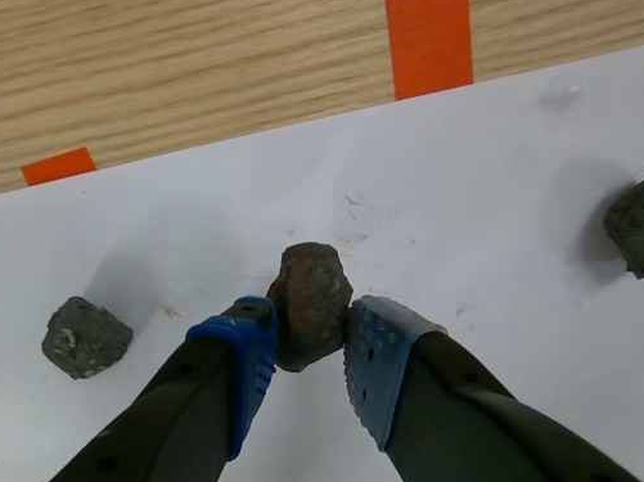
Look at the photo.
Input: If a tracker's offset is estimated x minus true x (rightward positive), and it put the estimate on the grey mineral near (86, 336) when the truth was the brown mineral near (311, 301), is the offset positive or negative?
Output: negative
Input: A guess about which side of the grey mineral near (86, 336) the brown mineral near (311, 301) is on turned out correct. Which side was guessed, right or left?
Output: right
